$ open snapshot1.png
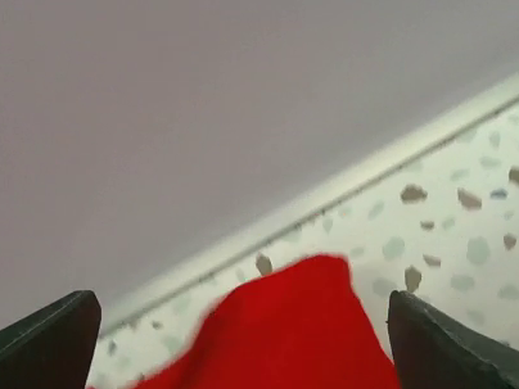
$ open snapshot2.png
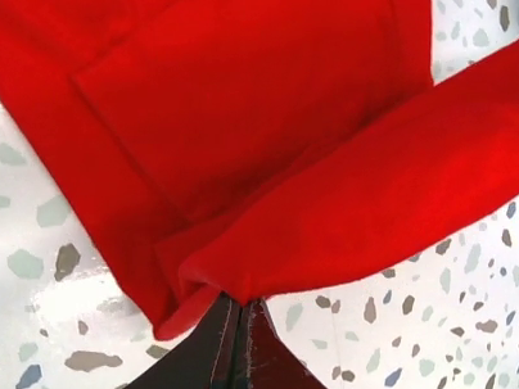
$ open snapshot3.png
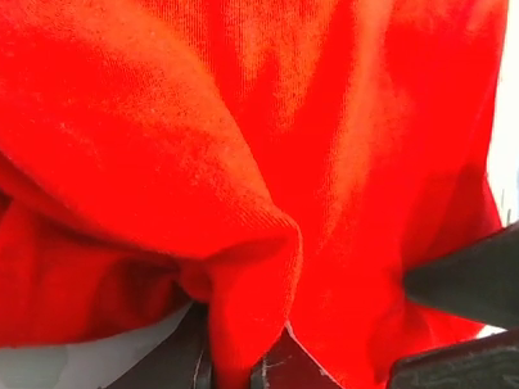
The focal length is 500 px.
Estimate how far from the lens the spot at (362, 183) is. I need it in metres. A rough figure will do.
0.18 meters
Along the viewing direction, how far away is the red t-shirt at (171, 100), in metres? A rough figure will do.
0.11 meters
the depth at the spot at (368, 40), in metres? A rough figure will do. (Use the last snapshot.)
0.16 meters
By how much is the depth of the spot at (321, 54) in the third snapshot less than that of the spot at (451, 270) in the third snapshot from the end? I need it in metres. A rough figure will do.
0.19 meters
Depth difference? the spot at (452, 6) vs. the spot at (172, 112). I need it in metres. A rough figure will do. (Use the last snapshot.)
0.08 meters
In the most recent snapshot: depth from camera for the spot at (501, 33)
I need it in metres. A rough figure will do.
0.21 meters
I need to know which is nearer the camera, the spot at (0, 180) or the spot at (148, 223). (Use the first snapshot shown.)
The spot at (0, 180)
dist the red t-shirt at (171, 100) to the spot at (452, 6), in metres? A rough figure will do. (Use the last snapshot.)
0.13 meters
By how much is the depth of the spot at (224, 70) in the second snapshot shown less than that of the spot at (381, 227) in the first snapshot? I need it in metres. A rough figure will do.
0.08 meters
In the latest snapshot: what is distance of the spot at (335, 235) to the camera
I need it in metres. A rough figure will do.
0.17 meters
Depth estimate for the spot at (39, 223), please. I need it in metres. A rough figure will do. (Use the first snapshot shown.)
0.33 meters
